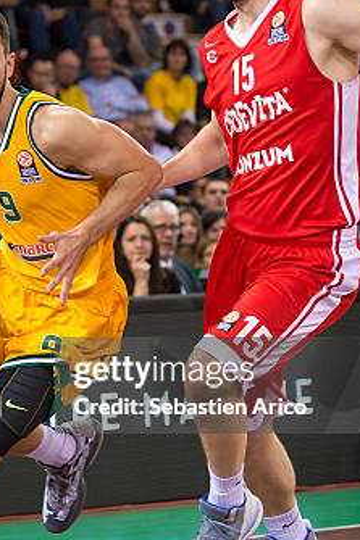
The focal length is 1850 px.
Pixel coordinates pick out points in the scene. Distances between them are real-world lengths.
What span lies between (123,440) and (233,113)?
3.76m

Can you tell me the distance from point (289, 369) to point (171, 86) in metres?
5.48

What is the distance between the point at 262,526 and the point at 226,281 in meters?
2.97

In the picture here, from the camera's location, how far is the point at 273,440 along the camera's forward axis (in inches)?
255

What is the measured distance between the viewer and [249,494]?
662 cm

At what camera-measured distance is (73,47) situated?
49.5 ft

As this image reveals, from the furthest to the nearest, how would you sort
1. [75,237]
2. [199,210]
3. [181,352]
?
[199,210], [181,352], [75,237]

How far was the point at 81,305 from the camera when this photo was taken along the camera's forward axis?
646 cm

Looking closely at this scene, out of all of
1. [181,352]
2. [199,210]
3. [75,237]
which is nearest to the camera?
[75,237]

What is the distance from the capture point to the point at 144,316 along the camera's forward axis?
9.73m

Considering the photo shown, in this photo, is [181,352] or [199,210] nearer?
[181,352]

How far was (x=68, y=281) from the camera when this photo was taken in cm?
618

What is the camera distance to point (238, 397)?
19.9 ft

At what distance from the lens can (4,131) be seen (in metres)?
6.41

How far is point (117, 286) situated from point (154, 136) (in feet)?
25.5

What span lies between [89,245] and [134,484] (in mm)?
3787

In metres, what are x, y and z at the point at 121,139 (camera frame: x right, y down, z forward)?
(-0.20, -0.45, 6.40)

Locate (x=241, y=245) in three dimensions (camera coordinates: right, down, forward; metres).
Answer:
(0.21, -0.08, 6.40)

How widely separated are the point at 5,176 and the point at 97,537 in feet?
9.49

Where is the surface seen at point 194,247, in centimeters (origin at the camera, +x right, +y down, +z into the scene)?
(9, -14, 1174)

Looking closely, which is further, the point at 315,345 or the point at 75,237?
the point at 315,345

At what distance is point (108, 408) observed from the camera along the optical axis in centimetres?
970

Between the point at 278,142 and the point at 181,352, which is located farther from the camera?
the point at 181,352
